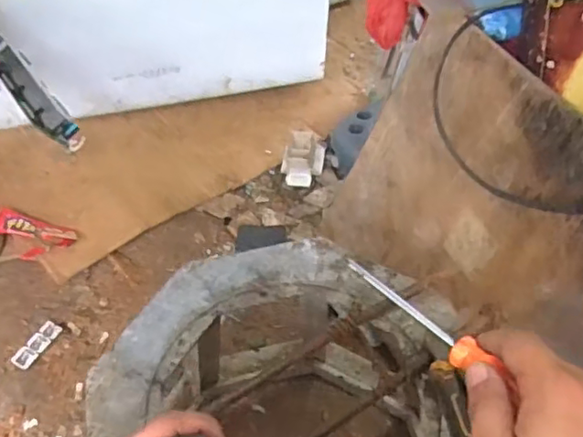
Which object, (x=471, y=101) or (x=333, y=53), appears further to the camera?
(x=333, y=53)

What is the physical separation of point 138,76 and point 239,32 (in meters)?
0.24

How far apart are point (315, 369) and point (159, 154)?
612 mm

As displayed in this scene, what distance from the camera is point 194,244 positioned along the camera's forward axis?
1211 millimetres

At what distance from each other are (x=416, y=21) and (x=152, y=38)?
56.5 cm

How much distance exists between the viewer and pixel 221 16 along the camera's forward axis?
1345 millimetres

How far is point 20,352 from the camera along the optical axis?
1029 mm

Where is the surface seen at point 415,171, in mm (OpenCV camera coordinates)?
(204, -77, 1015)

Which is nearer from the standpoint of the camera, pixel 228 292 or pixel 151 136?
pixel 228 292

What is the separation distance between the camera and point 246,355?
1.01 m

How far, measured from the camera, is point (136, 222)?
3.967 feet

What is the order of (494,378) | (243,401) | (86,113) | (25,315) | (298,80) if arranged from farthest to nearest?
(298,80), (86,113), (25,315), (243,401), (494,378)

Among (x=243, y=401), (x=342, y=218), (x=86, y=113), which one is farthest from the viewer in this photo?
(x=86, y=113)

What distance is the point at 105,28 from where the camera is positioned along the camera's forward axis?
4.193ft

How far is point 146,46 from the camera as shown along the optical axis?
1.33 metres

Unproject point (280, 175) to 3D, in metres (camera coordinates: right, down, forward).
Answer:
(-0.024, -0.096, 1.364)

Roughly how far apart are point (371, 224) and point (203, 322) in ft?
1.63

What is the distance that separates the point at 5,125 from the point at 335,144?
2.336ft

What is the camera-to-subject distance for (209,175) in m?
1.32

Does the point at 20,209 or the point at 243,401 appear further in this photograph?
the point at 20,209

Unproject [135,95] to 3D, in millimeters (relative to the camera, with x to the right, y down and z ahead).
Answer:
(-346, -274, 1379)

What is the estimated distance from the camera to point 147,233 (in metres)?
1.20

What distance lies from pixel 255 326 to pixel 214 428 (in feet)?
2.53
